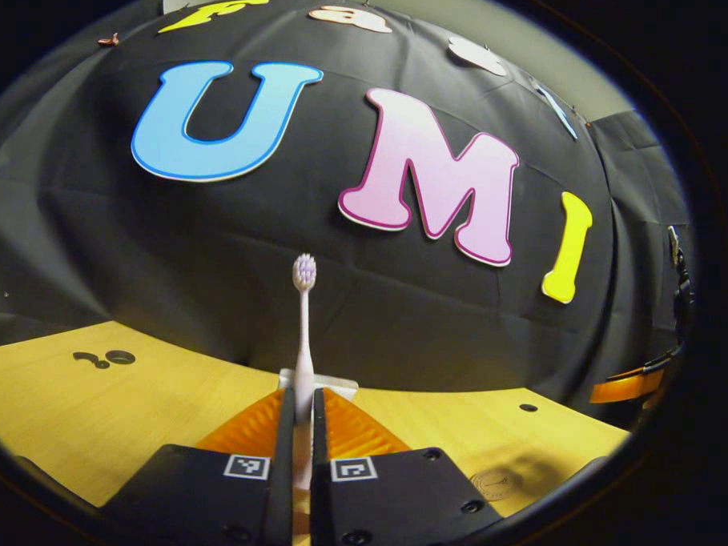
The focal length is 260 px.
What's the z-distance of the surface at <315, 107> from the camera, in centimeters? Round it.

Estimated at 33 centimeters.

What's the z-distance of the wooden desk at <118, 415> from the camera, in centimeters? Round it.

Estimated at 13 centimeters.

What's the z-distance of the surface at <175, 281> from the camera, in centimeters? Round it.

Estimated at 33 centimeters.

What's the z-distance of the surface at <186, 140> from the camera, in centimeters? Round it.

Estimated at 28 centimeters.

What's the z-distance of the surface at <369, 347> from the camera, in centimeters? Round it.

Estimated at 42 centimeters.

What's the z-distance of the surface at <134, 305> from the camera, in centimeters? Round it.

Estimated at 32 centimeters.

